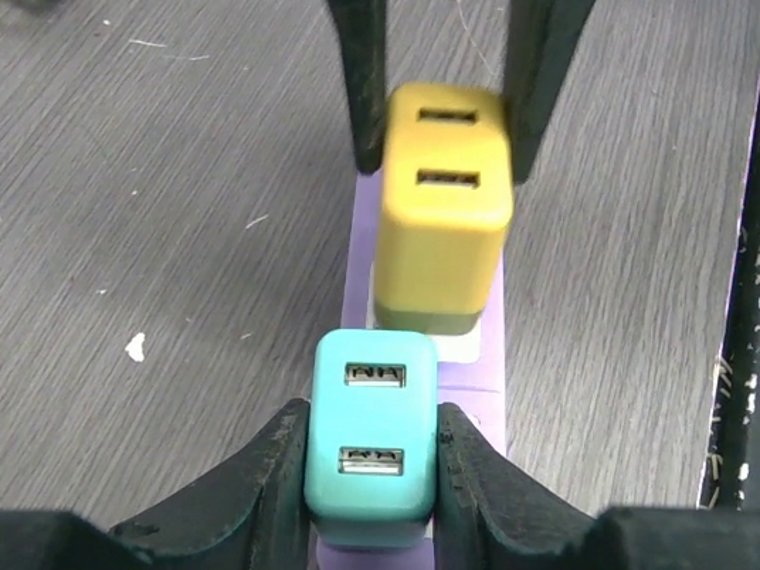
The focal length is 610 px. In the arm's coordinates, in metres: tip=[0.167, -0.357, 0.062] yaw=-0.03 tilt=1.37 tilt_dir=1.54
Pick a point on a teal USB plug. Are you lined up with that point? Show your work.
Teal USB plug: pixel (372, 426)
Where the gripper would land if lowered vertically: (368, 417)
Error right in the picture ~ 0.000 m
Error up in the picture ~ -0.013 m
Picture right, in the arm's axes = (cos(yaw), sin(yaw)) = (cos(-0.03), sin(-0.03)) = (1.000, -0.030)
Picture up, in the arm's axes = (-sin(yaw), cos(yaw)) = (0.030, 1.000)
Move = error right * picture right + error up * picture up = 0.000 * (1.000, -0.030) + (-0.013) * (0.030, 1.000) = (0.000, -0.013) m
New position = tip + move = (0.167, -0.357) + (0.000, -0.013) = (0.167, -0.370) m
Distance to move = sqrt(0.000**2 + (-0.013)**2) = 0.013 m
Lined up (within 0.02 m)? 0.013 < 0.02, so yes
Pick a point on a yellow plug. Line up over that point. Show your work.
Yellow plug: pixel (447, 152)
Where the gripper would land if lowered vertically: (368, 417)
Error right in the picture ~ 0.015 m
Error up in the picture ~ 0.037 m
Picture right, in the arm's axes = (cos(yaw), sin(yaw)) = (cos(-0.03), sin(-0.03)) = (1.000, -0.030)
Picture up, in the arm's axes = (-sin(yaw), cos(yaw)) = (0.030, 1.000)
Move = error right * picture right + error up * picture up = 0.015 * (1.000, -0.030) + 0.037 * (0.030, 1.000) = (0.016, 0.037) m
New position = tip + move = (0.167, -0.357) + (0.016, 0.037) = (0.183, -0.320) m
Distance to move = sqrt(0.016**2 + 0.037**2) = 0.040 m
Lined up already (within 0.02 m)? 0.040 >= 0.02, so no
